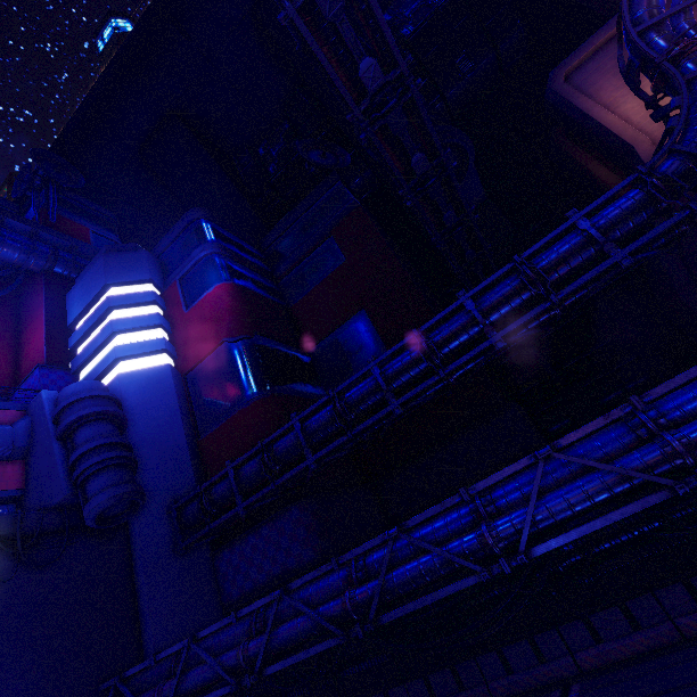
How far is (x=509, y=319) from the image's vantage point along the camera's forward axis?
15.9 meters

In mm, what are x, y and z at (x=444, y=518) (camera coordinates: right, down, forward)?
(3092, 5451, 11710)

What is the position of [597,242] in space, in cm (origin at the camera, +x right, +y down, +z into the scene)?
(933, -399, 1344)

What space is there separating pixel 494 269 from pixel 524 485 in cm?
2140

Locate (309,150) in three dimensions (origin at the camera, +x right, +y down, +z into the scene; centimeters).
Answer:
(-402, -2039, 3735)

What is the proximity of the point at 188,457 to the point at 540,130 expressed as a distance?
174 ft

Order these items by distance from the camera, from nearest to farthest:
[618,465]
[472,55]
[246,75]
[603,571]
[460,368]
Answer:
[618,465]
[603,571]
[460,368]
[472,55]
[246,75]

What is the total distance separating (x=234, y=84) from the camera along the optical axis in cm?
5222

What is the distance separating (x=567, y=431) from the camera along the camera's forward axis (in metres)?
27.3

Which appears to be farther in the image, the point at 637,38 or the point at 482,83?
the point at 482,83

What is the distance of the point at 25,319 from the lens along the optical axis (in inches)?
1327

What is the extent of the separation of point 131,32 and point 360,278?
179 ft

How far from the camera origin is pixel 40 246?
33921mm

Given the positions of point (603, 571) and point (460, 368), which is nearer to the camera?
point (603, 571)

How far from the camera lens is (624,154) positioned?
1965 cm

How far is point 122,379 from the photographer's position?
25801mm

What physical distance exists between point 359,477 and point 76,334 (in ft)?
85.4

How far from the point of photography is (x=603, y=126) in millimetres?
20256

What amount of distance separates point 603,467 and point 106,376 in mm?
30836

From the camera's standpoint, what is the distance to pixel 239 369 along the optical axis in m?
24.9

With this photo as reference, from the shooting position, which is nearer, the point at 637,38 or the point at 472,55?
the point at 637,38

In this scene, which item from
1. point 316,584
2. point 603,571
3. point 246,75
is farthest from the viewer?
point 246,75

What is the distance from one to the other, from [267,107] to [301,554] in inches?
2438
